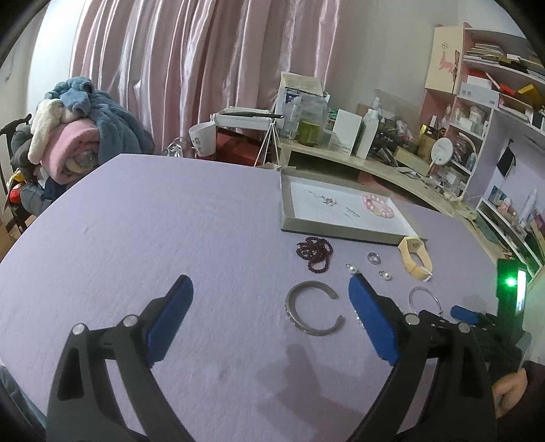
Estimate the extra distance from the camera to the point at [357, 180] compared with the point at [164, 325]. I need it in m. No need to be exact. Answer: 0.78m
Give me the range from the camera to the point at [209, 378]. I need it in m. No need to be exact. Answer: 0.13m
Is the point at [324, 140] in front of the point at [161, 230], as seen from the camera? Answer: No
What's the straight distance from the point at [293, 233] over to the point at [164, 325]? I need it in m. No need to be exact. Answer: 0.26m
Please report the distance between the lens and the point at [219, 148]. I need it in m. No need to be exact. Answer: 0.73m
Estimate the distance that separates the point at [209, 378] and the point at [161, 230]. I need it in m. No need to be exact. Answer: 0.21m
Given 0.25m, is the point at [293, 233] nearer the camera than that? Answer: No
